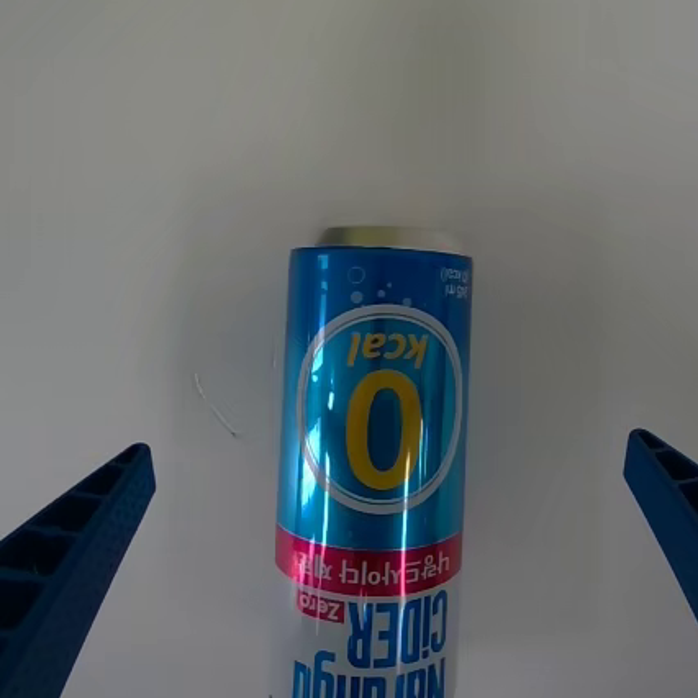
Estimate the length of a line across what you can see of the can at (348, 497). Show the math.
Physical size: about 5.0 cm
Opposite edges: (277, 495), (462, 502)
Apparent size = sqrt((462 - 277)^2 + (502 - 495)^2) = 185 px
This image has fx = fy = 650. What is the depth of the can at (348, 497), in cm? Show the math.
Distance = focal length * physical size / apparent size = 650 * 5.0 / 185 = 17.6 cm
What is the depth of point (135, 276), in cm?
22.1
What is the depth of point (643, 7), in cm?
21.4
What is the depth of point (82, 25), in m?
0.23
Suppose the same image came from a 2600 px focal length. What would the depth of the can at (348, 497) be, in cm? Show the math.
Distance = focal length * physical size / apparent size = 2600 * 5.0 / 185 = 70.3 cm
